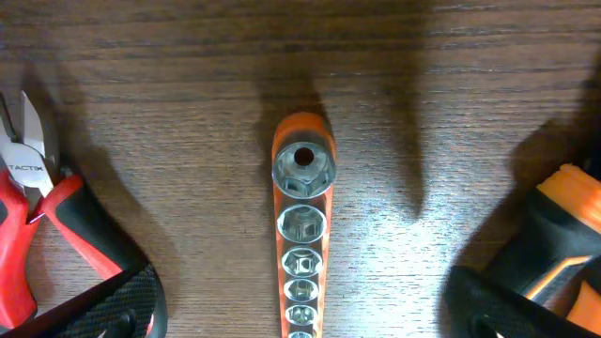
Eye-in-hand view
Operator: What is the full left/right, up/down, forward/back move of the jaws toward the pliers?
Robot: 8.2 centimeters left; 2.4 centimeters up; 1.2 centimeters forward
